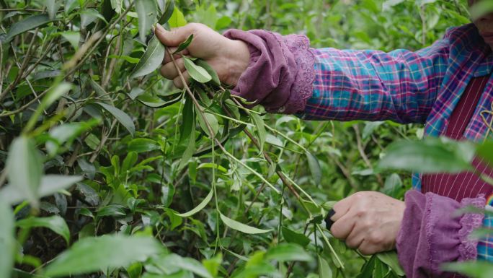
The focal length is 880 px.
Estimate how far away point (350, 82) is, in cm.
138.1
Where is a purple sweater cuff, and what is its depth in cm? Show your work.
Pixel: (276, 70)
Edge pixels: (252, 30), (300, 111)
Apparent span = sqrt((300 - 252)**2 + (111 - 30)**2) = 94 px
Actual span ~ 13.8 cm
Depth = focal length * actual span / apparent span = 880 * 13.8 / 94 = 129.2 cm
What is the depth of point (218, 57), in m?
1.25
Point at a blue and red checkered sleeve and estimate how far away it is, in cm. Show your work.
Pixel: (377, 84)
Edge pixels: (312, 94), (445, 75)
Apparent span = sqrt((445 - 312)**2 + (94 - 75)**2) = 134 px
Actual span ~ 21.2 cm
Depth = focal length * actual span / apparent span = 880 * 21.2 / 134 = 139.2 cm
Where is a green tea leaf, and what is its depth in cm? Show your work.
Pixel: (102, 255)
Edge pixels: (46, 268), (158, 243)
Apparent span = sqrt((158 - 46)**2 + (268 - 243)**2) = 115 px
Actual span ~ 10.1 cm
Depth = focal length * actual span / apparent span = 880 * 10.1 / 115 = 77.3 cm
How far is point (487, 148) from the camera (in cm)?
78.0
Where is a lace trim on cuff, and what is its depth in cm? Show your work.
Pixel: (301, 74)
Edge pixels: (296, 112), (302, 35)
Apparent span = sqrt((302 - 296)**2 + (112 - 35)**2) = 77 px
Actual span ~ 11.7 cm
Depth = focal length * actual span / apparent span = 880 * 11.7 / 77 = 133.7 cm
